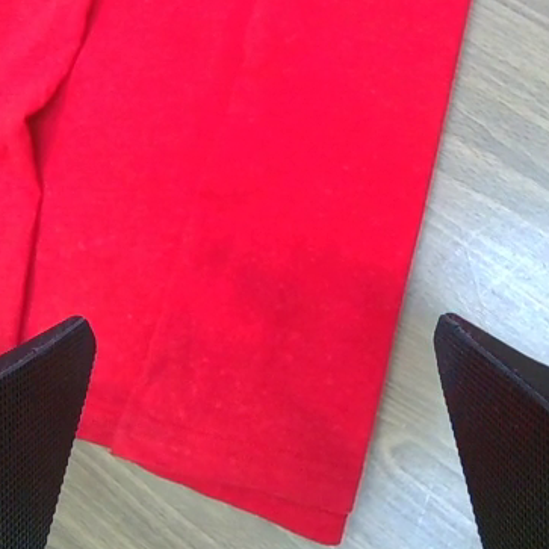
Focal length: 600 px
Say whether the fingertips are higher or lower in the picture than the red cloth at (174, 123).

Lower.

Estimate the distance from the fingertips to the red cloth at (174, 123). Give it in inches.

7.0 inches.

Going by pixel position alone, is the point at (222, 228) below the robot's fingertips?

No.

